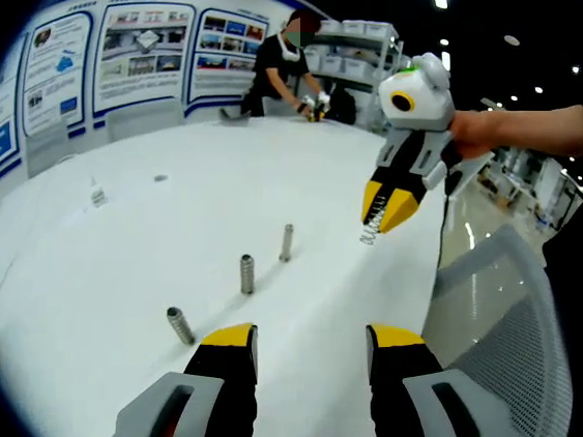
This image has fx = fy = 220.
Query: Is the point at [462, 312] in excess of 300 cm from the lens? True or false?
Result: False
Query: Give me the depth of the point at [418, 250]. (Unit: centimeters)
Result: Approx. 37.3 cm
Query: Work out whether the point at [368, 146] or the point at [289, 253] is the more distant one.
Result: The point at [368, 146]
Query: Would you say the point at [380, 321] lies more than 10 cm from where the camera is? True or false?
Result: True
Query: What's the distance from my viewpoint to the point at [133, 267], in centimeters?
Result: Approx. 24.5 cm
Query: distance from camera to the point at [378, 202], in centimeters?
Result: Approx. 21.7 cm
